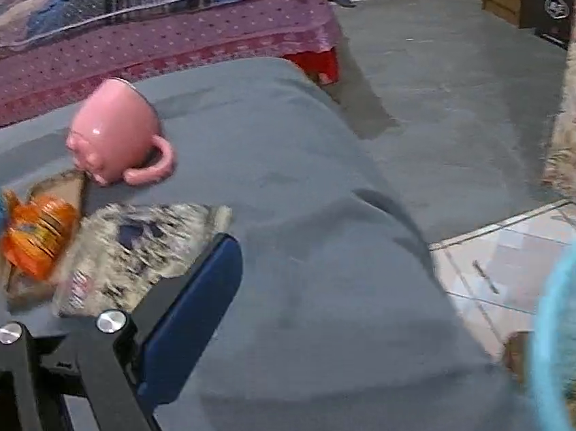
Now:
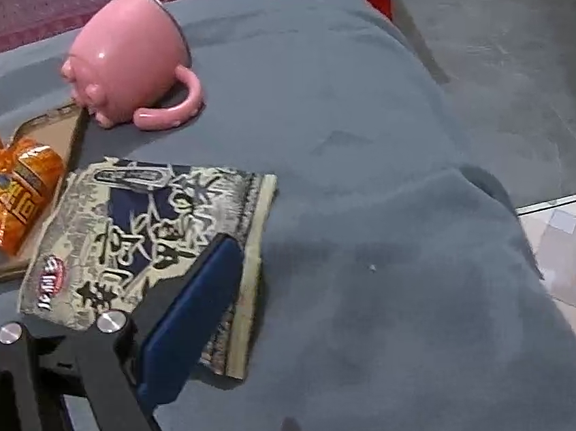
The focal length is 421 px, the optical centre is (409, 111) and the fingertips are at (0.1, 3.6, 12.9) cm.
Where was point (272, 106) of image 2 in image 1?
[225, 160]
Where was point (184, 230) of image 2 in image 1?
[172, 245]
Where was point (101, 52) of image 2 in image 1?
[96, 129]
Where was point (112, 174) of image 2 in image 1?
[115, 214]
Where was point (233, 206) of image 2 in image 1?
[203, 227]
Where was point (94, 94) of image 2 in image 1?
[94, 161]
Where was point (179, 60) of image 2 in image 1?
[153, 131]
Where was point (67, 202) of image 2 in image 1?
[85, 237]
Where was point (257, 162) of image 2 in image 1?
[216, 199]
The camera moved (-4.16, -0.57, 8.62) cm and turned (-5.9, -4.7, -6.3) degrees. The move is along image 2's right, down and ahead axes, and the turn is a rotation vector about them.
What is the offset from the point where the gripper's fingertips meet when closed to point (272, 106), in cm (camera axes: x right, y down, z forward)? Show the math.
Same point in image 1: (225, 160)
Lens distortion: too large to triangulate
Depth ~ 24.6 cm
Right of the camera ~ -8.3 cm
Down from the camera ~ -0.3 cm
From the fingertips = (right, down, depth) - fingertips = (-8.3, -0.3, 24.6) - (0.1, 3.6, 12.9) = (-8.4, -3.9, 11.7) cm
If I closed now, would that point be between the fingertips? no
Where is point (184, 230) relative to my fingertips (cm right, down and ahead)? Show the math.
Same point in image 1: (172, 245)
Lens distortion: too large to triangulate
Depth ~ 14.5 cm
Right of the camera ~ -9.0 cm
Down from the camera ~ 4.7 cm
From the fingertips = (right, down, depth) - fingertips = (-9.0, 4.7, 14.5) - (0.1, 3.6, 12.9) = (-9.1, 1.1, 1.6) cm
If I closed now, would that point be between the fingertips? no
